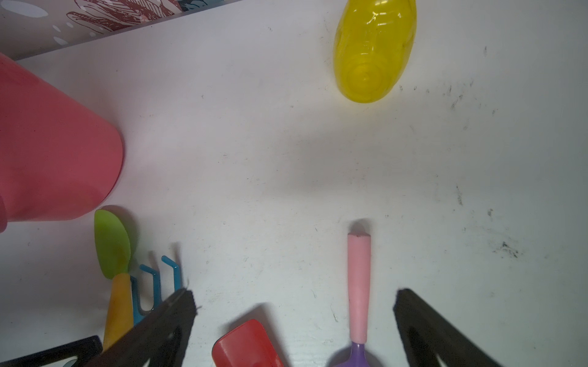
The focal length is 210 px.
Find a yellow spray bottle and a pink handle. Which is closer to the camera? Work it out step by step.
Yellow spray bottle: pixel (376, 29), depth ≈ 19.5 cm
Pink handle: pixel (358, 240), depth ≈ 22.5 cm
Depths: 19.5 < 22.5
Answer: yellow spray bottle
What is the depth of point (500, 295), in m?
0.213
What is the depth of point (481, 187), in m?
0.239
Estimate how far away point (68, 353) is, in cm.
16.7
